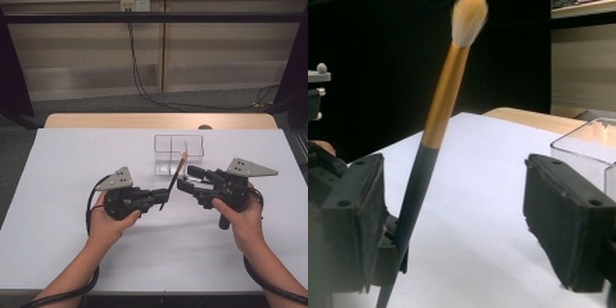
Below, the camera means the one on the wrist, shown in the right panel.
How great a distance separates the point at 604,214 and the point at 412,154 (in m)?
0.435

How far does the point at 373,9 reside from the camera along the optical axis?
101.3 centimetres

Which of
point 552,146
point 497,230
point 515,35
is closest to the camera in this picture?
point 552,146

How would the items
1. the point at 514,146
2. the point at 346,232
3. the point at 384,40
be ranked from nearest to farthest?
the point at 346,232 < the point at 514,146 < the point at 384,40

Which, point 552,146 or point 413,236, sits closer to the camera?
point 552,146

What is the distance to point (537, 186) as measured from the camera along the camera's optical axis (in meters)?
0.097

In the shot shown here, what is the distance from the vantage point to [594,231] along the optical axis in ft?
0.246

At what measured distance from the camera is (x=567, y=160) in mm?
214

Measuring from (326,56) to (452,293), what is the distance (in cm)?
86.7

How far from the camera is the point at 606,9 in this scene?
3.607 ft

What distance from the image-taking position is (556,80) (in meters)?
1.713

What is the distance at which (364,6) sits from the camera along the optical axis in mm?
994

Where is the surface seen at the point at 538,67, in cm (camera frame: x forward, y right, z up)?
(131.3, 31.3, 35.9)

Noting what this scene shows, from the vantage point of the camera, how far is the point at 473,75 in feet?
4.150

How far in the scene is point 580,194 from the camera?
0.079 meters

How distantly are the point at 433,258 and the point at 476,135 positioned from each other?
277mm

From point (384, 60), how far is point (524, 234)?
889 millimetres

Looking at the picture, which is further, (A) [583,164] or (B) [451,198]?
(B) [451,198]

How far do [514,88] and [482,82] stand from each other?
0.148 metres

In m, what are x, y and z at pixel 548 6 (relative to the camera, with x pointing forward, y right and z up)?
(1.195, 0.322, 0.559)

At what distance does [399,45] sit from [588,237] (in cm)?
109.2

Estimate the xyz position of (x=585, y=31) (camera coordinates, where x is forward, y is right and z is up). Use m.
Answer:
(1.488, 0.571, 0.571)

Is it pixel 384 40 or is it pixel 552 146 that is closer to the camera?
pixel 552 146
